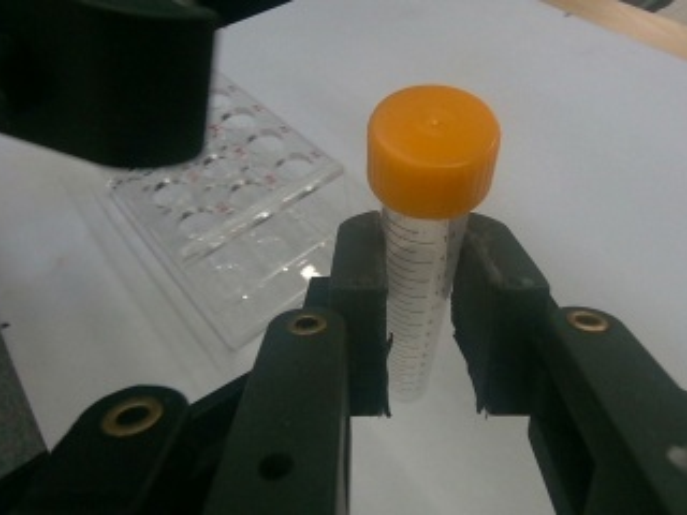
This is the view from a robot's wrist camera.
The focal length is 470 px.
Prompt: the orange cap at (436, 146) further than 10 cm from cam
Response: no

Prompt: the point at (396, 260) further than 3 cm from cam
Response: yes

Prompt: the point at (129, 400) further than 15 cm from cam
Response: no

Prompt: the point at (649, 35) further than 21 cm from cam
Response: yes

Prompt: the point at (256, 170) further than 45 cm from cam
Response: no

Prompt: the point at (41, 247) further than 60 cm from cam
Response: no

